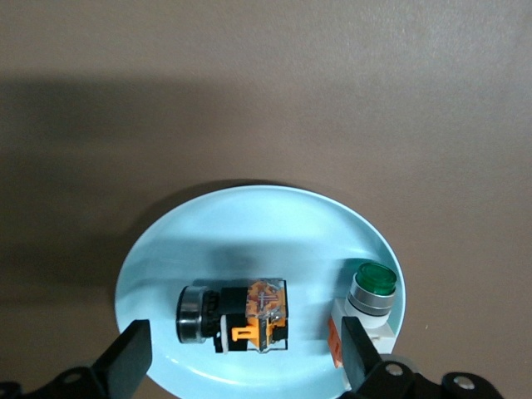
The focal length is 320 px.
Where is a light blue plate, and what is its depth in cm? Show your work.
Position in the image: (252, 232)
Opposite edges: (116, 292), (403, 292)
Size in pixels = 403 - 116 = 287 px
True size ≈ 17.9 cm
Depth = focal length * true size / size in pixels = 320 * 17.9 / 287 = 20.0 cm
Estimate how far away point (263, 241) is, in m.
0.203
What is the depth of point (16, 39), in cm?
15.8
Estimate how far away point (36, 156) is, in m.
0.181
